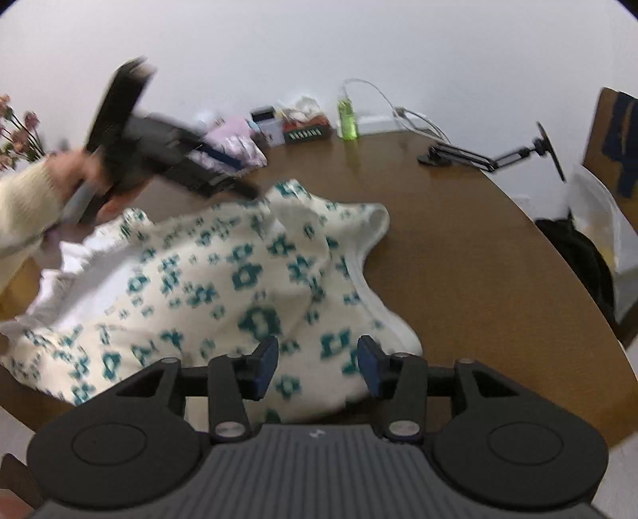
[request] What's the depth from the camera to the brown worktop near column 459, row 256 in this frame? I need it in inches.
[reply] About 10.3 inches.
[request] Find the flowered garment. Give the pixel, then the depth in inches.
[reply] column 223, row 288, 10.1 inches
